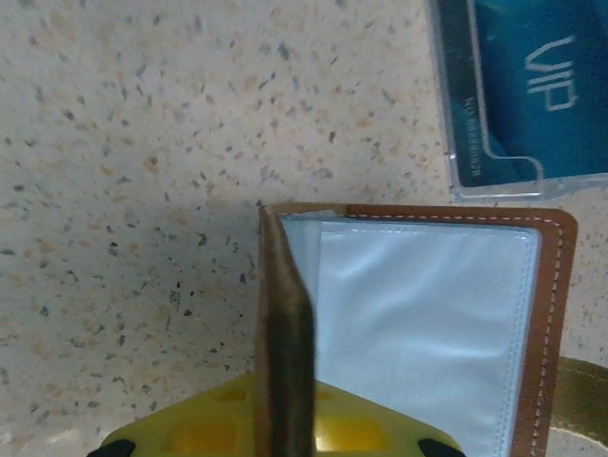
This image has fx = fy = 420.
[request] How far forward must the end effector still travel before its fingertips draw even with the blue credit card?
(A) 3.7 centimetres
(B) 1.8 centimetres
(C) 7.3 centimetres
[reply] C
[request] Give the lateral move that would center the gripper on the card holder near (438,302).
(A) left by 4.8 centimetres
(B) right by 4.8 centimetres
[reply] B
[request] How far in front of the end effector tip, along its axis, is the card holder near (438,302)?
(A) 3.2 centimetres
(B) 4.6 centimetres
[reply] A
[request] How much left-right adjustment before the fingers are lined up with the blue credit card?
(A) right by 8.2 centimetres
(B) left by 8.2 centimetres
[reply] A
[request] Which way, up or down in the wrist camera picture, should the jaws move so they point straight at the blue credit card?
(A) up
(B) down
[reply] A
